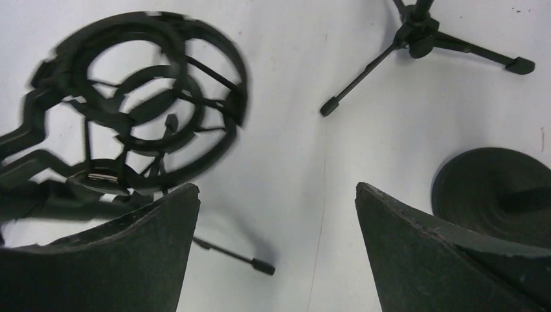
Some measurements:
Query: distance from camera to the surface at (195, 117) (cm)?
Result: approx. 14.1 cm
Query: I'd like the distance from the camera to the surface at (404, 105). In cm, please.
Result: approx. 29.1 cm
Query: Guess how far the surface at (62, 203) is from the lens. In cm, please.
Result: approx. 14.2 cm
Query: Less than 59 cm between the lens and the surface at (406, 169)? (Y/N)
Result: Y
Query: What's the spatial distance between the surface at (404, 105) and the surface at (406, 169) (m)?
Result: approx. 0.069 m
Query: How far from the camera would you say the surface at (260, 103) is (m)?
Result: approx. 0.312 m
